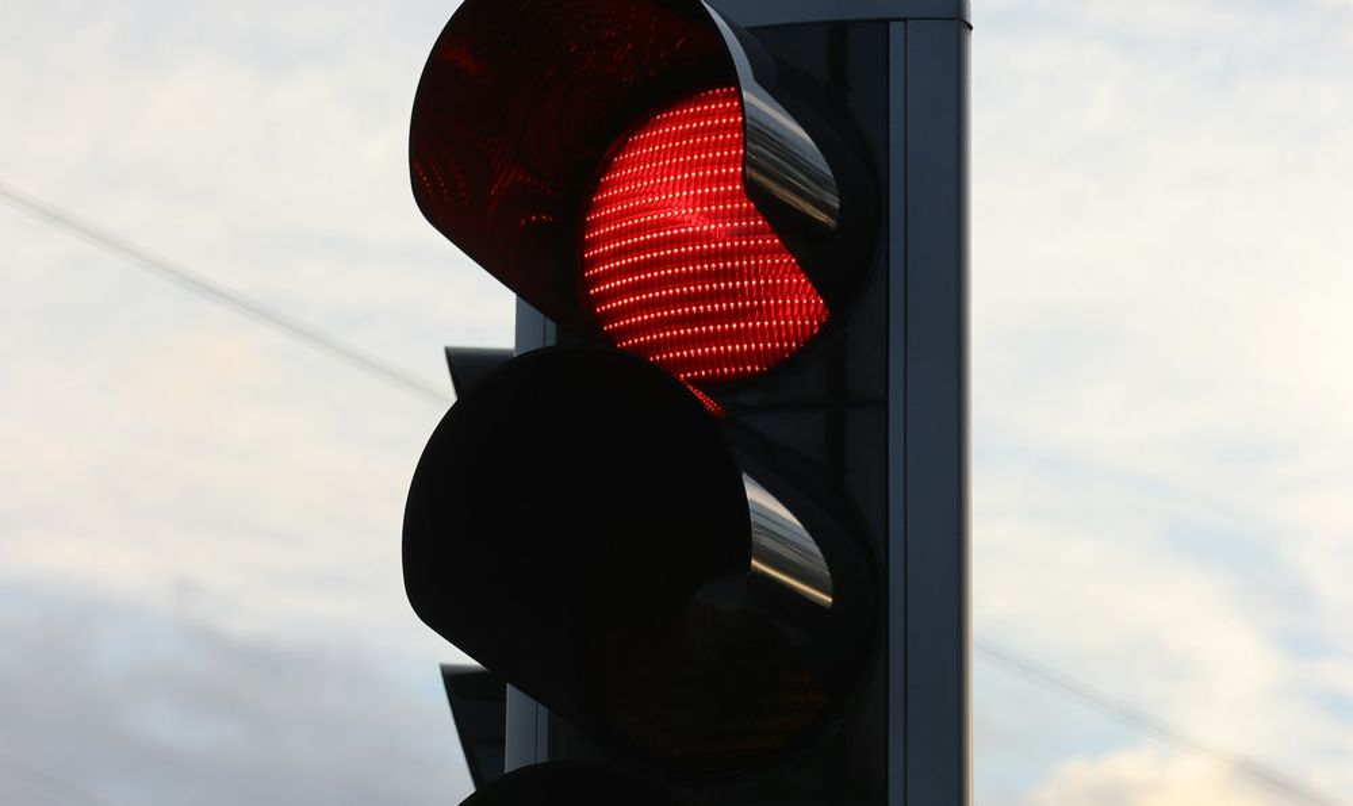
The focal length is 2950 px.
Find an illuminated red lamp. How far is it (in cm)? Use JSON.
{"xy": [693, 252], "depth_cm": 197.0}
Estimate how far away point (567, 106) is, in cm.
204.5
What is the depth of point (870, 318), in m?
1.998
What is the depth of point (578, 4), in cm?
199.5
